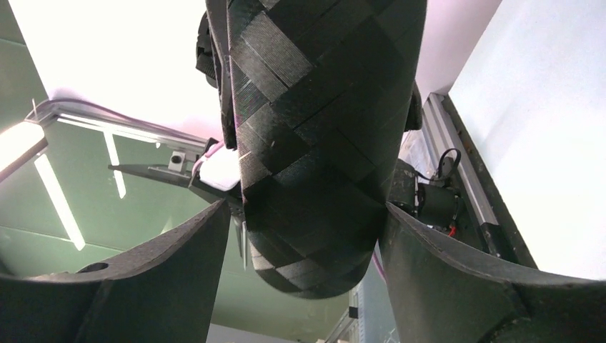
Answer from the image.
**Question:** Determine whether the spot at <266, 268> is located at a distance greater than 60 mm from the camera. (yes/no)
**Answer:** Yes.

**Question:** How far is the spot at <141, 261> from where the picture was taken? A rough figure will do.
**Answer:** That's 77 mm.

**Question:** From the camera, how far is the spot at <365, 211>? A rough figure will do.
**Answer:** I'd estimate 121 mm.

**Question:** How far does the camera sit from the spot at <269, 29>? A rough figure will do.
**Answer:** About 91 mm from the camera.

